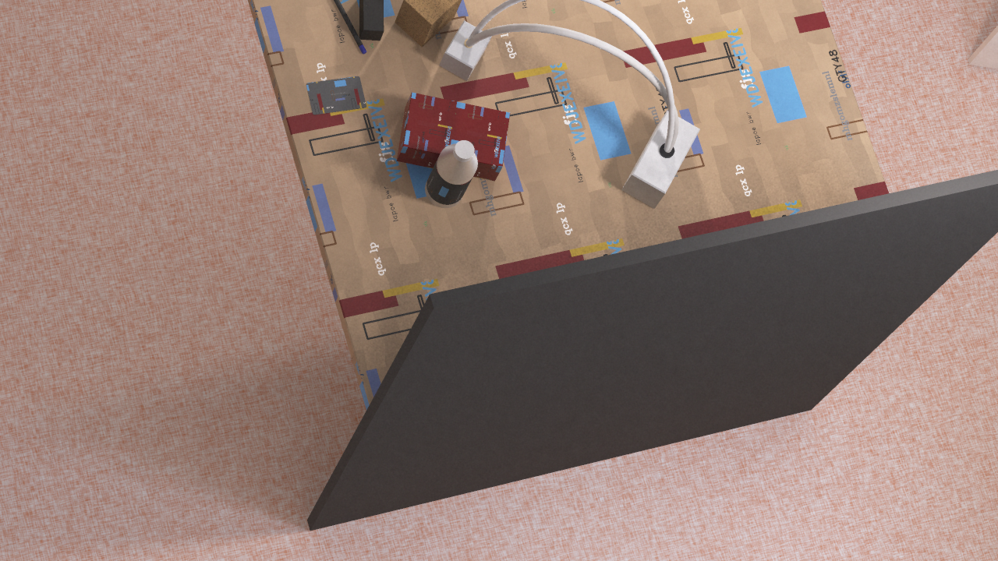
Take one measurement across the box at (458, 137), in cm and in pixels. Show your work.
True size ≈ 16.1 cm
Opposite edges: (402, 126), (505, 147)
Apparent size = sqrt((505 - 402)^2 + (147 - 126)^2) = 105 px
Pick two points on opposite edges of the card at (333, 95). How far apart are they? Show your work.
True size ≈ 8.4 cm
Opposite edges: (309, 99), (363, 91)
Apparent size = sqrt((363 - 309)^2 + (99 - 91)^2) = 55 px
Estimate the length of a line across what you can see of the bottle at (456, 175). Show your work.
True size ≈ 5.7 cm
Opposite edges: (435, 165), (469, 182)
Apparent size = sqrt((469 - 435)^2 + (182 - 165)^2) = 38 px
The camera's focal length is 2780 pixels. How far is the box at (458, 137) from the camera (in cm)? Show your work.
Depth = focal length * true size / apparent size = 2780 * 16.1 / 105 = 426.3 cm
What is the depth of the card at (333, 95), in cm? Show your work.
Depth = focal length * true size / apparent size = 2780 * 8.4 / 55 = 424.6 cm
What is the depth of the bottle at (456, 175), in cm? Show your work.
Depth = focal length * true size / apparent size = 2780 * 5.7 / 38 = 417.0 cm
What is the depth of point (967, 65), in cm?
528.1
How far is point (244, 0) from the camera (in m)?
5.020
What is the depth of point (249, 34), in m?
4.999
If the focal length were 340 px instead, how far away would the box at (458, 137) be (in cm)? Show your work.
Depth = focal length * true size / apparent size = 340 * 16.1 / 105 = 52.1 cm
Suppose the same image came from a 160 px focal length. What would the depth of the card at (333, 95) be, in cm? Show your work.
Depth = focal length * true size / apparent size = 160 * 8.4 / 55 = 24.4 cm
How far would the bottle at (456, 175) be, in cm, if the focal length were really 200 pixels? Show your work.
Depth = focal length * true size / apparent size = 200 * 5.7 / 38 = 30.0 cm
